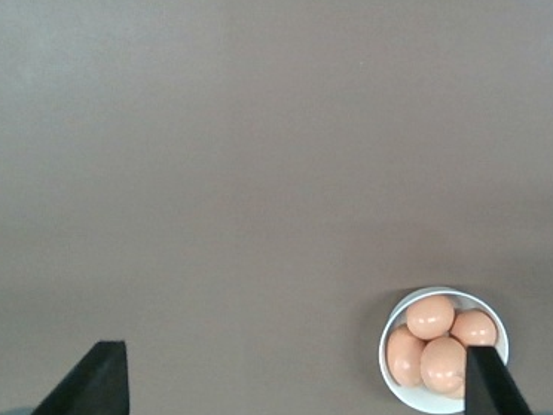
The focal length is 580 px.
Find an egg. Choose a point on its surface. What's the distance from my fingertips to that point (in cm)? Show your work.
Where the fingertips would meet: at (301, 357), depth ≈ 16.4 cm
Egg: at (430, 316), depth ≈ 51.3 cm
Ahead = object depth - fingertip depth = 51.3 - 16.4 = 34.9 cm
Right of the fingertips ≈ 9.2 cm
Down from the fingertips ≈ 9.0 cm
Total distance = sqrt(ahead^2 + right^2 + down^2) = sqrt(34.9^2 + 9.2^2 + 9.0^2) = 37.2 cm
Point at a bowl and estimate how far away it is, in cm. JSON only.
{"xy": [416, 397], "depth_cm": 52.5}
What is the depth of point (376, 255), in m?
0.556
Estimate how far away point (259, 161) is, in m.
0.545
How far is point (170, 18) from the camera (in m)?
0.531
